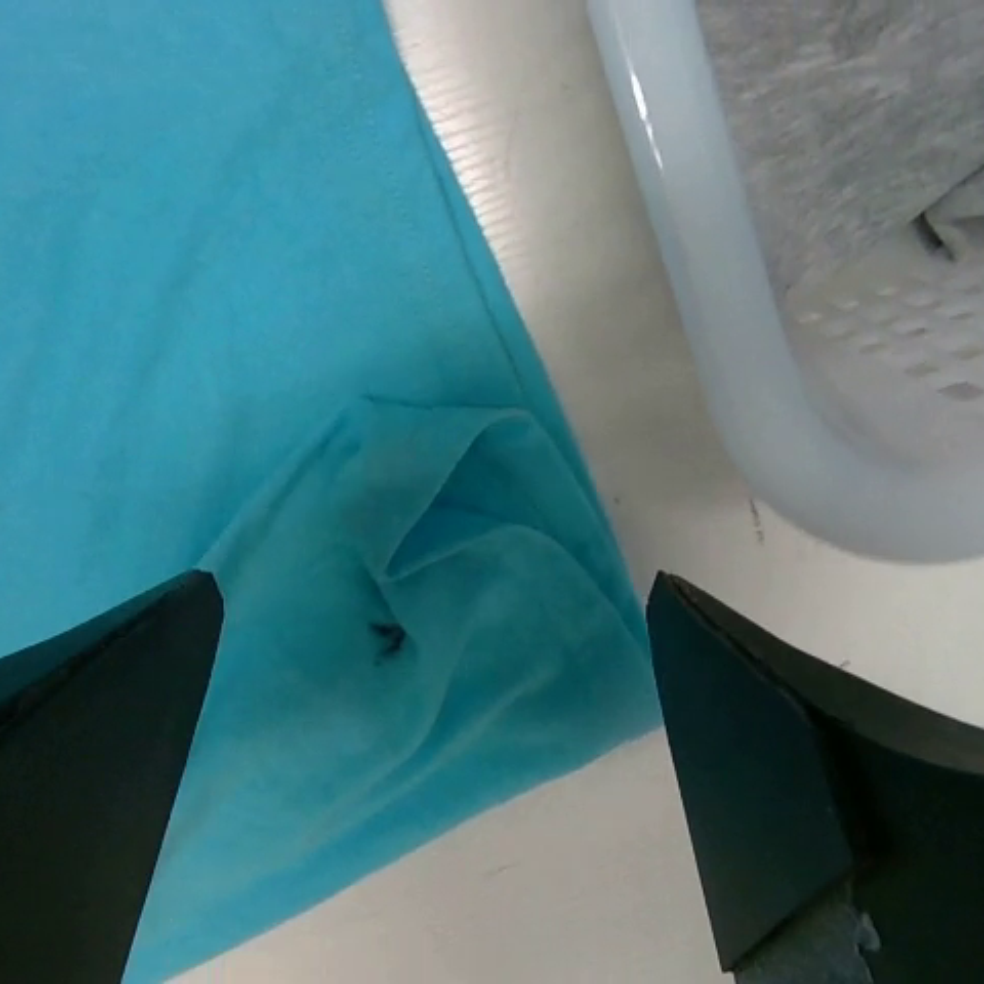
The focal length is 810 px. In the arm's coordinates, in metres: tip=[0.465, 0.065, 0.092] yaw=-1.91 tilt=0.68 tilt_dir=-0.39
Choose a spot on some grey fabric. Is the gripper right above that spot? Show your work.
Grey fabric: at (868, 107)
Going straight down, the gripper lands at: (432, 511)
Gap right in the picture ≈ 0.094 m
Gap up in the picture ≈ 0.097 m
Picture right, in the arm's axes = (cos(yaw), sin(yaw)) = (cos(-1.91), sin(-1.91)) = (-0.333, -0.943)
Picture up, in the arm's axes = (-sin(yaw), cos(yaw)) = (0.943, -0.333)
Move = gap right · picture right + gap up · picture up = 0.094 · (-0.333, -0.943) + 0.097 · (0.943, -0.333) = (0.060, -0.121) m
New position = tip + move = (0.465, 0.065) + (0.060, -0.121) = (0.525, -0.056) m
Distance to move = √(0.060² + (-0.121)²) = 0.135 m
Lined up (within 0.02 m)? 0.135 ≥ 0.02, so no
